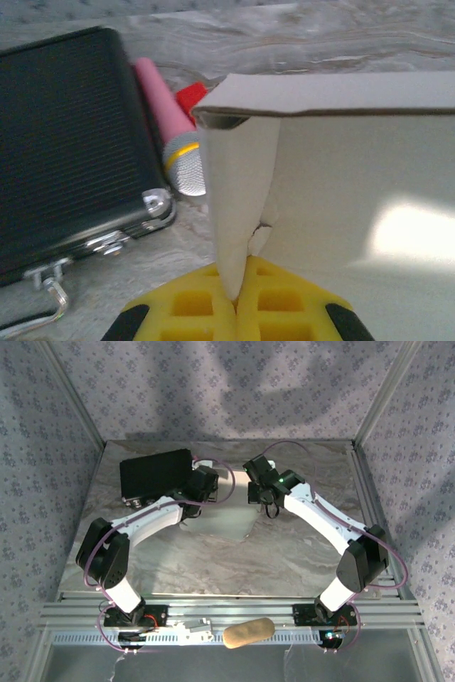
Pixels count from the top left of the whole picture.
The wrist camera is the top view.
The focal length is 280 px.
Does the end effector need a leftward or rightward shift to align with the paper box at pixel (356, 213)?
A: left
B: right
B
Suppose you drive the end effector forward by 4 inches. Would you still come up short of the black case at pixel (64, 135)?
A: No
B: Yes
B
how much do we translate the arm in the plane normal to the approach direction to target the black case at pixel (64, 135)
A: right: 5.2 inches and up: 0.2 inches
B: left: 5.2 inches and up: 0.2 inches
B
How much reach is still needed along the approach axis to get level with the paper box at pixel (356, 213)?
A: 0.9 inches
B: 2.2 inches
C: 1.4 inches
B
